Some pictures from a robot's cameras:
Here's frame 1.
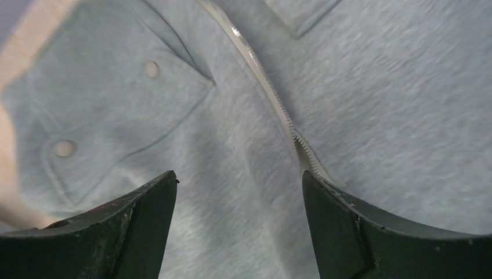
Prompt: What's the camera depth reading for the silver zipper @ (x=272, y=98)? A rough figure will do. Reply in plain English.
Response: I'd say 19 centimetres.

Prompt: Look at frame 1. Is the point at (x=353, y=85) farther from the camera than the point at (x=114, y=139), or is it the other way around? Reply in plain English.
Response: The point at (x=114, y=139) lies farther out.

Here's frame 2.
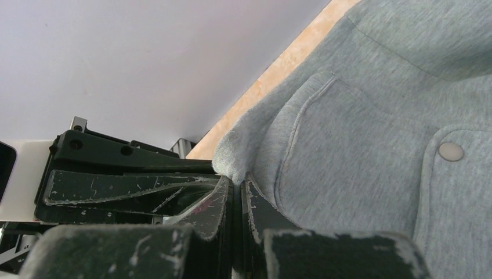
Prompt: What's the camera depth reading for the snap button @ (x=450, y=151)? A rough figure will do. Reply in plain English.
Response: About 20 centimetres from the camera.

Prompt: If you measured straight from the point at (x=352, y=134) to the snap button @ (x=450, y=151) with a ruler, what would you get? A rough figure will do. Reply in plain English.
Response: I'd say 8 centimetres.

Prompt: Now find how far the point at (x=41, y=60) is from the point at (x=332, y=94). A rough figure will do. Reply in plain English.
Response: 48 centimetres

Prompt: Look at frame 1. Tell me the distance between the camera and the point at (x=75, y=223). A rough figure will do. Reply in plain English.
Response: Approximately 7 centimetres.

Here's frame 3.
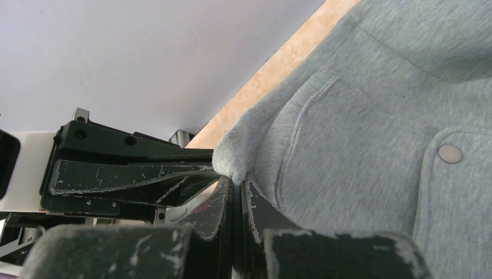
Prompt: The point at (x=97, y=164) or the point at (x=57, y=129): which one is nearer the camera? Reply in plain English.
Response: The point at (x=97, y=164) is closer.

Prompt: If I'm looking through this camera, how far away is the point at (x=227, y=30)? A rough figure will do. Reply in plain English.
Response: The camera is 47 centimetres from the point at (x=227, y=30).

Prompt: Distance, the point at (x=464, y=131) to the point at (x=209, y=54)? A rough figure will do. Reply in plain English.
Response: Roughly 43 centimetres in a straight line.

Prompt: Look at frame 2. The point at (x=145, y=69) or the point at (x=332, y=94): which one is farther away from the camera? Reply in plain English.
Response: The point at (x=145, y=69) is the more distant one.

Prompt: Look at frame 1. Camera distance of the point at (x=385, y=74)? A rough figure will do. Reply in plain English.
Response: Approximately 18 centimetres.

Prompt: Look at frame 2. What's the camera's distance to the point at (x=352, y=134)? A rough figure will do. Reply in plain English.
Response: About 22 centimetres.

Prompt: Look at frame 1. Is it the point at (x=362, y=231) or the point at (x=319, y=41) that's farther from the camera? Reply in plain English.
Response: The point at (x=319, y=41), by depth.

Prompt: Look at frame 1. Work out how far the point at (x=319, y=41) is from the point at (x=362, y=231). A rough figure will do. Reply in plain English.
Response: 17 centimetres

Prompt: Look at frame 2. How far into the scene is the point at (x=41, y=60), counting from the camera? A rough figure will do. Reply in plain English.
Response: Around 42 centimetres.

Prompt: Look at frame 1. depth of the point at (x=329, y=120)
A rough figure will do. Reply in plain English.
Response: Roughly 19 centimetres from the viewpoint.

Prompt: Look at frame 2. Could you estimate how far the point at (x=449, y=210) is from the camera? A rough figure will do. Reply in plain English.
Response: Roughly 18 centimetres.

